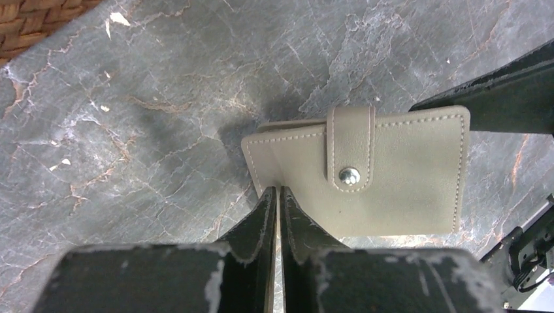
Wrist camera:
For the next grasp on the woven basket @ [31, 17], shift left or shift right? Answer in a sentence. That's left.
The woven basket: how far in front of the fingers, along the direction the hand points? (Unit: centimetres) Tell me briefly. 2.2 cm along the approach axis.
